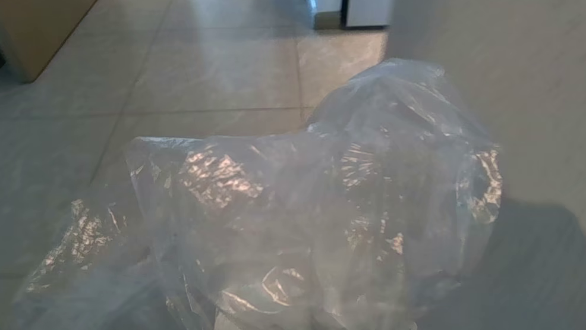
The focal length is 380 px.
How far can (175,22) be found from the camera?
1768 mm

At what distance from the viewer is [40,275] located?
2.699 ft

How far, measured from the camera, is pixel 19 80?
1.42 meters

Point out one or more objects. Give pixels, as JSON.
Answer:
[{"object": "bag", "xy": [320, 219]}]

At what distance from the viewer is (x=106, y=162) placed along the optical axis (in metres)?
1.09

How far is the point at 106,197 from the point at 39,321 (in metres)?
0.34

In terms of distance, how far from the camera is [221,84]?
4.570 ft

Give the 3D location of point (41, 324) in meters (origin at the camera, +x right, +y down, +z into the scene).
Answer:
(-0.522, 0.331, 0.741)

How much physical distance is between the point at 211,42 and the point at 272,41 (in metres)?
0.26

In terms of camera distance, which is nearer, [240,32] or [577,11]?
[577,11]

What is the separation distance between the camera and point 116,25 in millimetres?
1763

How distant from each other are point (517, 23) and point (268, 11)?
5.811 feet

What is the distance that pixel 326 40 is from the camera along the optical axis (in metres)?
1.63

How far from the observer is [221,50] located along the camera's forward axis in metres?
1.58

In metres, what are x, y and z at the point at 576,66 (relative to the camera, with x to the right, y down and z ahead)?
(0.126, -0.044, 0.183)

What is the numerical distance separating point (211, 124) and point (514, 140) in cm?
108.1

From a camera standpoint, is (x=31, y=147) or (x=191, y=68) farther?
(x=191, y=68)

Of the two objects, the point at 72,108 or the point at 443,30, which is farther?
the point at 72,108
